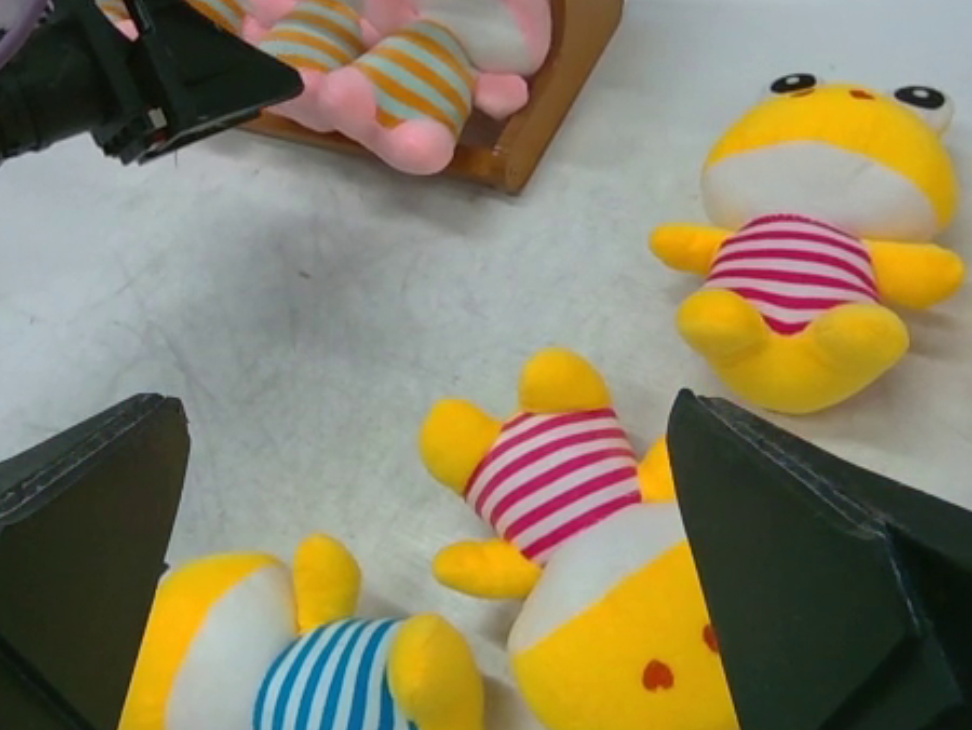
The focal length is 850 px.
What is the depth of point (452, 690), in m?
0.342
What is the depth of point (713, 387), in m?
0.449
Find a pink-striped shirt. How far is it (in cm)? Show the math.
Pixel: (558, 474)
Edge pixels: (485, 519), (621, 430)
Size in pixels = sqrt((621 - 485)**2 + (519 - 430)**2) = 163 px
True size ~ 7.6 cm
Distance = focal length * true size / size in pixels = 850 * 7.6 / 163 = 39.6 cm
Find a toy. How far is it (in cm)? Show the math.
Pixel: (828, 188)
Edge pixels: (717, 143), (917, 307)
Size in pixels = sqrt((917 - 717)**2 + (307 - 143)**2) = 259 px
True size ~ 12.7 cm
Distance = focal length * true size / size in pixels = 850 * 12.7 / 259 = 41.7 cm
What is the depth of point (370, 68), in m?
0.534
